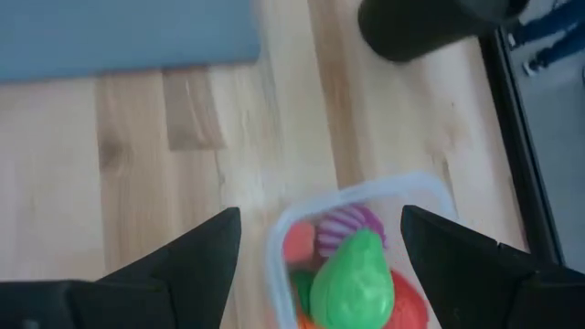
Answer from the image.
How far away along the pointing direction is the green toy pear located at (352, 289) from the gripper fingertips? Roughly 1.2 in ahead of the tips.
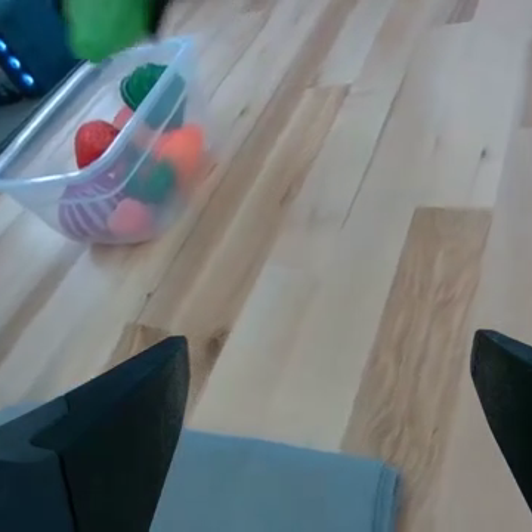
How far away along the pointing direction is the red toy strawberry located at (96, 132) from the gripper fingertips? Roughly 12.2 in ahead of the tips.
